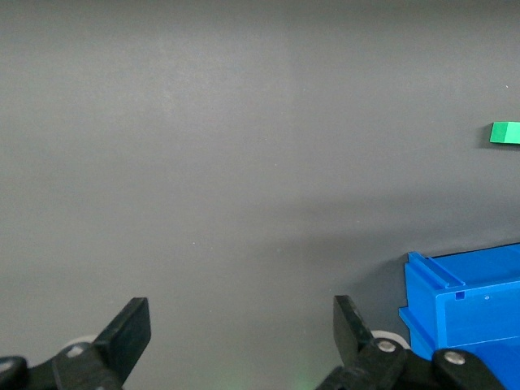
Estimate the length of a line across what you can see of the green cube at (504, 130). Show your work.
True size ≈ 3.6 cm
Edge pixels: (504, 122), (504, 143)
Size in the image = 143 − 122 = 21 px
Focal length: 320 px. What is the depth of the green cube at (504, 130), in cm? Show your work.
Depth = focal length × true size / size in the image = 320 × 3.6 / 21 = 54.9 cm
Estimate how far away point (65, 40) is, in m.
0.519
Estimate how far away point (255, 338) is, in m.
0.636
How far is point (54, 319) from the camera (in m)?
0.623
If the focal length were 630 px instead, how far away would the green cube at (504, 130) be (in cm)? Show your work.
Depth = focal length × true size / size in the image = 630 × 3.6 / 21 = 108.0 cm
